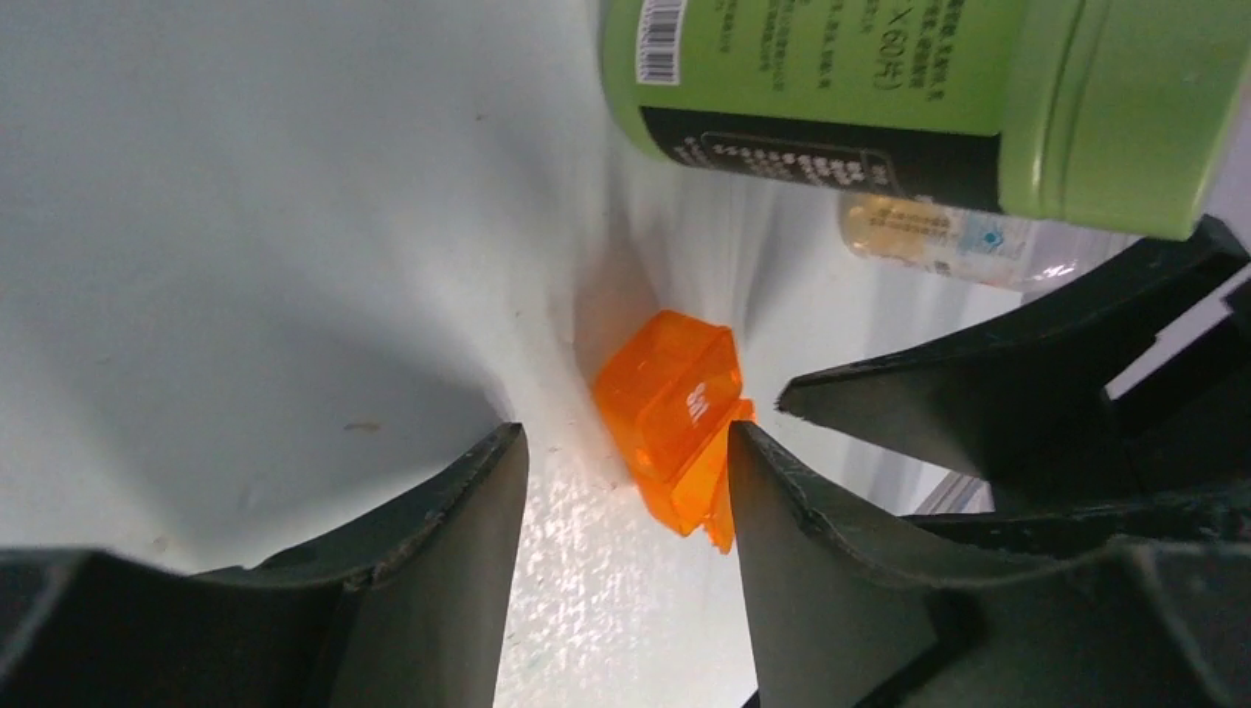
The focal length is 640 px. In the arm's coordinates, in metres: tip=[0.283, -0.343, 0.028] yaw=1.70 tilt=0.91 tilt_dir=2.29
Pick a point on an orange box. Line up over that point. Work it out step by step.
Orange box: at (666, 390)
Going straight down, the gripper lands at: (563, 406)
Gap right in the image: about 0.013 m
Gap up in the image: about 0.007 m
Image right, in the arm's axes = (cos(yaw), sin(yaw)) = (cos(1.70), sin(1.70)) = (-0.129, 0.992)
Image up, in the arm's axes = (-sin(yaw), cos(yaw)) = (-0.992, -0.129)
Move = gap right * image right + gap up * image up = 0.013 * (-0.129, 0.992) + 0.007 * (-0.992, -0.129) = (-0.009, 0.012) m
Target = tip + move = (0.283, -0.343) + (-0.009, 0.012) = (0.274, -0.331) m
Distance to move = sqrt((-0.009)^2 + 0.012^2) = 0.015 m
Lined up before the move (within 0.02 m)? 0.015 < 0.02, so yes
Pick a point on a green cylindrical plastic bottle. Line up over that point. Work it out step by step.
Green cylindrical plastic bottle: at (1040, 109)
Going straight down, the gripper lands at: (563, 406)
Gap right in the image: about 0.013 m
Gap up in the image: about 0.074 m
Image right, in the arm's axes = (cos(yaw), sin(yaw)) = (cos(1.70), sin(1.70)) = (-0.129, 0.992)
Image up, in the arm's axes = (-sin(yaw), cos(yaw)) = (-0.992, -0.129)
Move = gap right * image right + gap up * image up = 0.013 * (-0.129, 0.992) + 0.074 * (-0.992, -0.129) = (-0.075, 0.003) m
Target = tip + move = (0.283, -0.343) + (-0.075, 0.003) = (0.208, -0.340) m
Distance to move = sqrt((-0.075)^2 + 0.003^2) = 0.075 m
Lined up before the move (within 0.02 m)? 0.075 >= 0.02, so no
